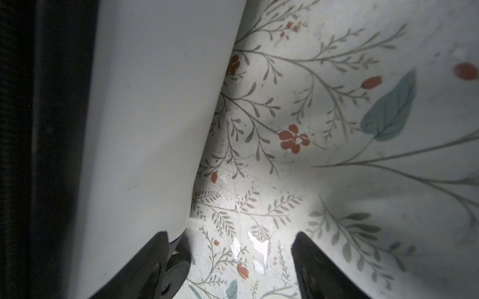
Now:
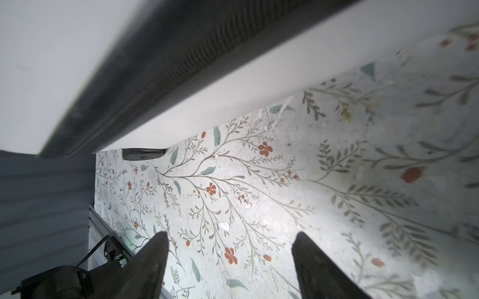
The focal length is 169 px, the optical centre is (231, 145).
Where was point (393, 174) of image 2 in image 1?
[208, 179]
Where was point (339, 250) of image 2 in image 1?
[201, 241]
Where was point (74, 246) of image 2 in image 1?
out of view
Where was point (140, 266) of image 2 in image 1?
on the gripper
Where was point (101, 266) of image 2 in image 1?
out of view
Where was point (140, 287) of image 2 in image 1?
on the gripper
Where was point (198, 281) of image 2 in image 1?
out of view
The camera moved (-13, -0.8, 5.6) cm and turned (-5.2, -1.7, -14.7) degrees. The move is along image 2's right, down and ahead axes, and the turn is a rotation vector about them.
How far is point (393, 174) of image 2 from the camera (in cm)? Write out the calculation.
Match in image 1: (208, 179)
Lens distortion: small
Corrected for the turn = (208, 179) rotated by (5.2, 1.7, 14.7) degrees = (207, 157)
Disparity in x = 207 − 393 = -186 px
Pixels from centre = 207 − 231 = -24 px
Depth = (focal length × move right − pixels from centre × move ahead) / disparity = (169 × (-13) − (-24) × 5.6) / (-186) = (-2197 − (-134.4)) / (-186) = -2062.6 / (-186) = 11.1 cm
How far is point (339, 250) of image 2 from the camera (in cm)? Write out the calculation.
Match in image 1: (201, 241)
Lens distortion: small, but non-square pixels can throw off triangulation
Depth by eye ≈ 12.9 cm
